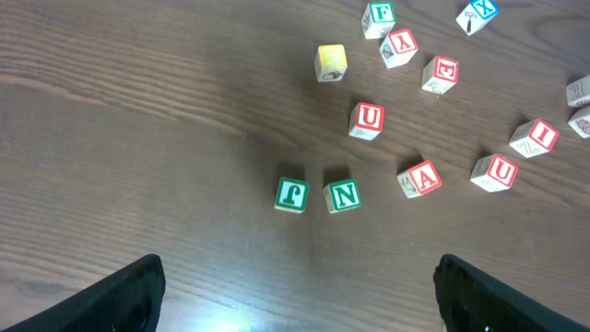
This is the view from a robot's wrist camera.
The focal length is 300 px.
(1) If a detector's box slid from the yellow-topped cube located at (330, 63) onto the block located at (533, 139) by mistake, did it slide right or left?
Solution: Right.
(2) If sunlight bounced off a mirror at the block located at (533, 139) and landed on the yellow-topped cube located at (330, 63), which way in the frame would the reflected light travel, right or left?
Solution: Left.
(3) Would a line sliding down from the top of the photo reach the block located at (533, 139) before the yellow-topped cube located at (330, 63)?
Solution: No.
